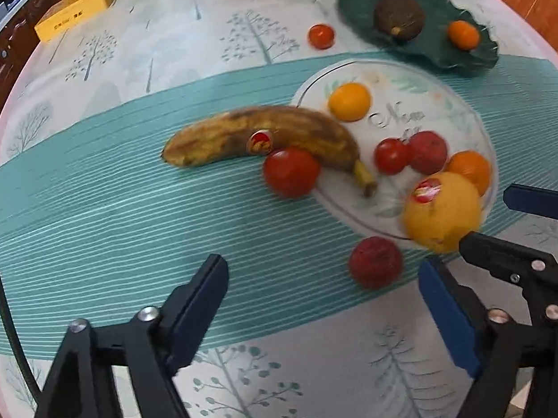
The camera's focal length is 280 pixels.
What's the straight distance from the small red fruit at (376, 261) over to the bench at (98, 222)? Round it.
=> 21 centimetres.
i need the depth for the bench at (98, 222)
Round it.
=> 16 centimetres.
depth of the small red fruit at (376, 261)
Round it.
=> 15 centimetres.
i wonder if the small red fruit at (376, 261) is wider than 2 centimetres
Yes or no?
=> Yes.
